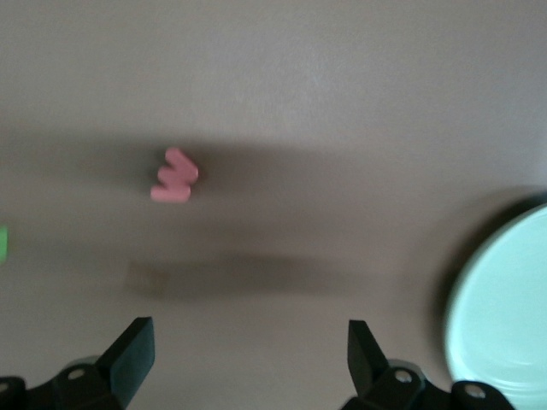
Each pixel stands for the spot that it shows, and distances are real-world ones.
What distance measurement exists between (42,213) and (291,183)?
17.5cm

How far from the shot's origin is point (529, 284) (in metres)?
0.259

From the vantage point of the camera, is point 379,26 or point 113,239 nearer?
point 379,26

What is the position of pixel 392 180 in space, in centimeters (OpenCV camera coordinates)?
(8.5, -1.9, 23.9)

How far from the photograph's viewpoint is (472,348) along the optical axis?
0.265m

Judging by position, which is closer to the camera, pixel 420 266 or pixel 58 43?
pixel 58 43

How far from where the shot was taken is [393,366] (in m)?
0.110

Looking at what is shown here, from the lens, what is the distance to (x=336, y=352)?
269 millimetres

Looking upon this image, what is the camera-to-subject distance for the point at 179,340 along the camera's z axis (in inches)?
10.14

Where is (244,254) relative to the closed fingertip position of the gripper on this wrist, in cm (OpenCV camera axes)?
(-1.2, -2.4, 8.1)

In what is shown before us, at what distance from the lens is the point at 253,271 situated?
24.8 cm

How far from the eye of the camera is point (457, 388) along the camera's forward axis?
9.8 cm

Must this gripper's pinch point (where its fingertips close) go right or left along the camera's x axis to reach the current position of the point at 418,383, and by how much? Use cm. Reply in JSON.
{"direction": "right", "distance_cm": 5.5}

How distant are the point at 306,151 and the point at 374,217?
7.1cm

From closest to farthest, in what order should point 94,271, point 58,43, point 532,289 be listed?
point 58,43
point 94,271
point 532,289

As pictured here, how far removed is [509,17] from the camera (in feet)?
0.716

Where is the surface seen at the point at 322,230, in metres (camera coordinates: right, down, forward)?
(0.035, 0.018, 0.244)

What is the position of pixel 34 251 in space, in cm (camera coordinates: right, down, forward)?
(-17.2, 3.2, 23.4)

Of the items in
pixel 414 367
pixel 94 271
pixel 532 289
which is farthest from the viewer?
pixel 532 289

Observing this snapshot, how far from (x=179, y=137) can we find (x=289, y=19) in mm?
105

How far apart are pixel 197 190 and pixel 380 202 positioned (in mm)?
132

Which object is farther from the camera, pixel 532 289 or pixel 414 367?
pixel 532 289

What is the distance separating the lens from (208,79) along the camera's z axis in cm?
21.5

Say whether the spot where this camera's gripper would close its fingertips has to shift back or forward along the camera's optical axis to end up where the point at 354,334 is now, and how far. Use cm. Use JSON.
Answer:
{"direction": "back", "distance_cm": 3.0}

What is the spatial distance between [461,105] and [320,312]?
0.183 m

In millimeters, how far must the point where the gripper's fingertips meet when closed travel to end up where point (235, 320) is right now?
100

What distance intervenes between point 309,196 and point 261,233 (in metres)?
0.045
